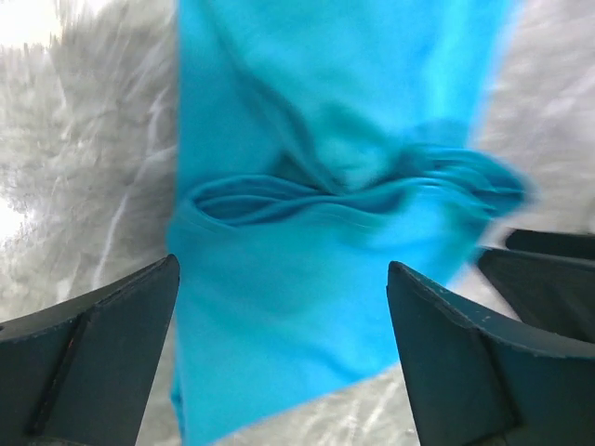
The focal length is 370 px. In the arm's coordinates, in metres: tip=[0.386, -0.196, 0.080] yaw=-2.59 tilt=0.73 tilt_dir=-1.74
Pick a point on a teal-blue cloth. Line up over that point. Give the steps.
Teal-blue cloth: at (329, 111)
Where the gripper would land: (233, 227)
Error right in the picture: about 0.051 m
Error up in the picture: about 0.059 m
Picture right, in the arm's axes = (cos(yaw), sin(yaw)) = (cos(-2.59), sin(-2.59)) = (-0.852, -0.524)
Picture up, in the arm's axes = (-sin(yaw), cos(yaw)) = (0.524, -0.852)
Move = error right * picture right + error up * picture up = 0.051 * (-0.852, -0.524) + 0.059 * (0.524, -0.852) = (-0.013, -0.077) m
Target = tip + move = (0.386, -0.196) + (-0.013, -0.077) = (0.373, -0.273) m
Distance to move = sqrt((-0.013)^2 + (-0.077)^2) = 0.078 m
Already lined up (within 0.02 m)? 0.078 >= 0.02, so no
